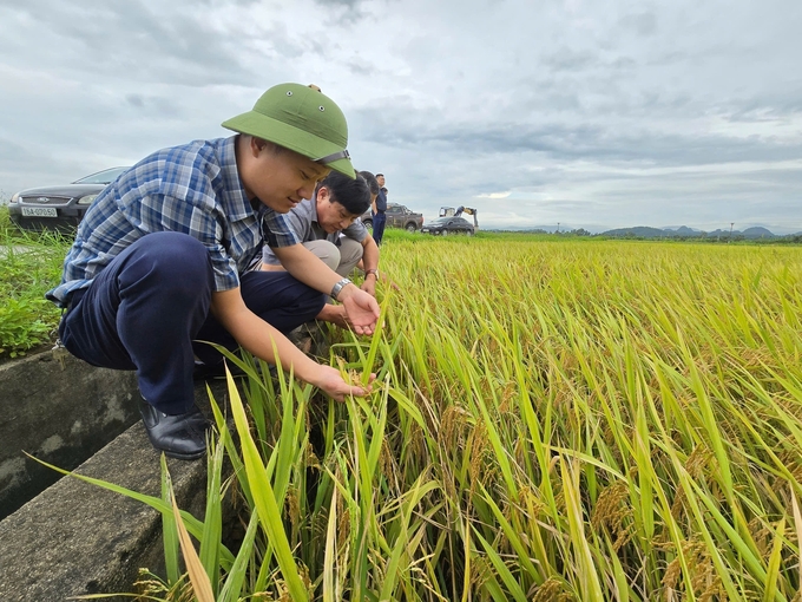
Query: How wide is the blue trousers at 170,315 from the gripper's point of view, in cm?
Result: 44.2 cm
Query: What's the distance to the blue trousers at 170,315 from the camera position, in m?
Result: 1.198 m
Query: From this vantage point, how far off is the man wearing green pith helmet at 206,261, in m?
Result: 1.236 m
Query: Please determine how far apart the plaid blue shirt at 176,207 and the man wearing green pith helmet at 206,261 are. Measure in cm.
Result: 16.3 cm
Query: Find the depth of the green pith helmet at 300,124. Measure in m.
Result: 1.277 m
